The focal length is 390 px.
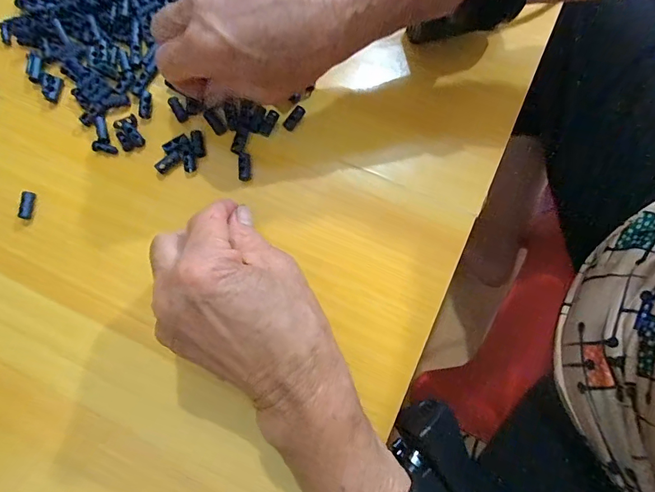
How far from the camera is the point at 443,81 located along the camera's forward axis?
0.943 feet

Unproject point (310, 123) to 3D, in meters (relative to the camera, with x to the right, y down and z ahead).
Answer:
(-0.012, -0.088, 0.280)

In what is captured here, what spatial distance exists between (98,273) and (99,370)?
2.45 inches

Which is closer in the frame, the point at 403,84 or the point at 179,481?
the point at 179,481

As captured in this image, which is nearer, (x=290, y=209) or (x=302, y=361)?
(x=302, y=361)

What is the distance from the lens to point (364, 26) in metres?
0.211

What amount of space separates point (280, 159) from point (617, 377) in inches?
11.04

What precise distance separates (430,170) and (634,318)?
174 millimetres

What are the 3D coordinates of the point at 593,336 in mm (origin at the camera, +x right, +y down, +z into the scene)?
(199, 68, 295)

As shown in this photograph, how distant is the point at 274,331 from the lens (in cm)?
18.0

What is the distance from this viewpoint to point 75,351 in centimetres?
25.1

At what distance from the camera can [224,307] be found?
0.177 meters

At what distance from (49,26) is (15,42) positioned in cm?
3.0

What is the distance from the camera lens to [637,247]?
0.983 feet

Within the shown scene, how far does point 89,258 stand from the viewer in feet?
0.866

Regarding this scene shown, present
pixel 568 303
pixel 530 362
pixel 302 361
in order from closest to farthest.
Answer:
pixel 302 361
pixel 568 303
pixel 530 362

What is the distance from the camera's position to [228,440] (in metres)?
0.237

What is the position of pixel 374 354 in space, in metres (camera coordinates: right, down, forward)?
(0.029, 0.068, 0.244)

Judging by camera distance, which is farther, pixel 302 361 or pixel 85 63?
pixel 85 63

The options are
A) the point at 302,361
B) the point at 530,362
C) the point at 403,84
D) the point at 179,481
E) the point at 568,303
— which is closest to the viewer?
the point at 302,361

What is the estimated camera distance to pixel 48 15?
30.1 cm

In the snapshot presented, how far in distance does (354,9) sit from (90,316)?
9.60 inches

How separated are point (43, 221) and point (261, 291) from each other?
0.626 ft
